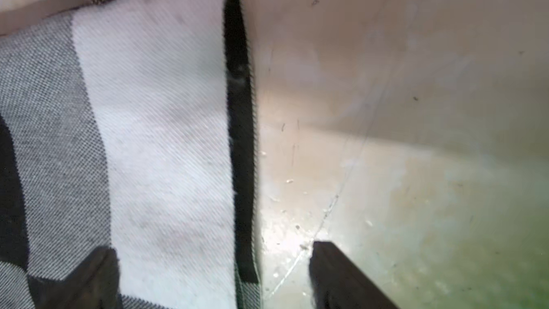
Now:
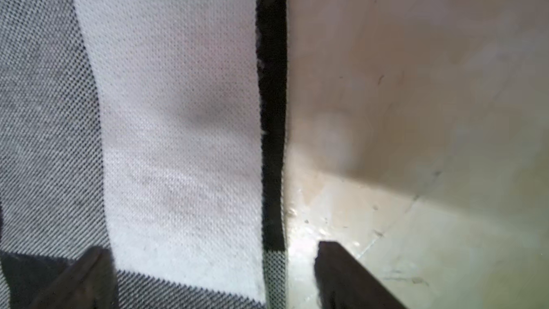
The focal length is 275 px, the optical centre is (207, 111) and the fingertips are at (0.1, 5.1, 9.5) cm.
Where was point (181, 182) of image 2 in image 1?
[172, 228]
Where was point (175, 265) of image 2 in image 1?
[167, 294]
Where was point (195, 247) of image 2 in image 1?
[182, 281]
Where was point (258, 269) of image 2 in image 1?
[232, 301]
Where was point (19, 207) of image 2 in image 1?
[42, 239]
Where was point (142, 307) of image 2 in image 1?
out of view
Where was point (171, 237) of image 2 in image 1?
[163, 272]
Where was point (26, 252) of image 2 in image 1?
[48, 277]
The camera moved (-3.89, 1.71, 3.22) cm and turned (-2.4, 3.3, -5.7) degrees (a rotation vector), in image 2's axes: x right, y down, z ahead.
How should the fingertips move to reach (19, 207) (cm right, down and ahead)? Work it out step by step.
In image 1: (42, 239)
Lens distortion: small, but non-square pixels can throw off triangulation
Depth ~ 15.3 cm
Right of the camera ~ -10.5 cm
Down from the camera ~ 5.0 cm
From the fingertips = (right, down, depth) - fingertips = (-10.5, 5.0, 15.3) - (0.1, 5.1, 9.5) = (-10.6, -0.1, 5.8) cm
Between the fingers? no
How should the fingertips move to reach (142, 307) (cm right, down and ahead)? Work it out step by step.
In image 1: out of view, so can't triangulate
Depth ~ 14.5 cm
Right of the camera ~ -3.5 cm
Down from the camera ~ 9.7 cm
From the fingertips = (right, down, depth) - fingertips = (-3.5, 9.7, 14.5) - (0.1, 5.1, 9.5) = (-3.6, 4.6, 5.0) cm
Between the fingers? no
